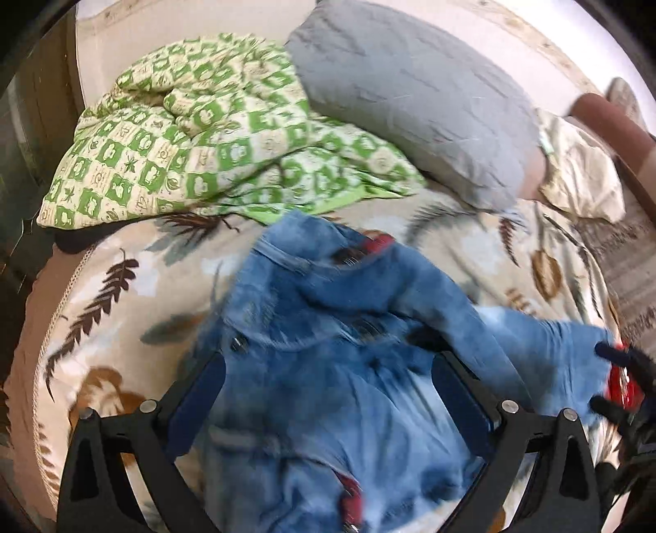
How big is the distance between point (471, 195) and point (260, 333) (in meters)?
0.424

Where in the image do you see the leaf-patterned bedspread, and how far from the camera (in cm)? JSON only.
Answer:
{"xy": [122, 295], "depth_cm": 23.6}

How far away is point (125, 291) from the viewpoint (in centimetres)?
24.0

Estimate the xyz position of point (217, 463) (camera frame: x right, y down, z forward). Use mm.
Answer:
(-77, 128, 131)

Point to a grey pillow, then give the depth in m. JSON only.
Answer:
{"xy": [410, 90], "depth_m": 0.311}

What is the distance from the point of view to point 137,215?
0.910 ft

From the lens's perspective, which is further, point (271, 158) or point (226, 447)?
point (271, 158)

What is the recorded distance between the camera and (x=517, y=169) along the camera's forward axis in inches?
13.73

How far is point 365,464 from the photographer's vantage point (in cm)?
15.1

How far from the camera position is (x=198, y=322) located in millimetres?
234

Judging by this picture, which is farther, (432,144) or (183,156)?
(432,144)

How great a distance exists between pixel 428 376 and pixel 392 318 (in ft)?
0.220

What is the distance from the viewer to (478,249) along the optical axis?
0.355 meters

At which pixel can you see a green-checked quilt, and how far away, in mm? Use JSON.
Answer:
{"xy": [184, 135], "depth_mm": 279}

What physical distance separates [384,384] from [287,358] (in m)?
0.087

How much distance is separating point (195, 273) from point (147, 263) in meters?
0.079

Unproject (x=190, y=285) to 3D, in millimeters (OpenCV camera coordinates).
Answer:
(-154, 4, 257)

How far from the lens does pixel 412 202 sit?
1.311 feet

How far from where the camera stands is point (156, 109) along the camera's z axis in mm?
267

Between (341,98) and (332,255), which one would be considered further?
(341,98)
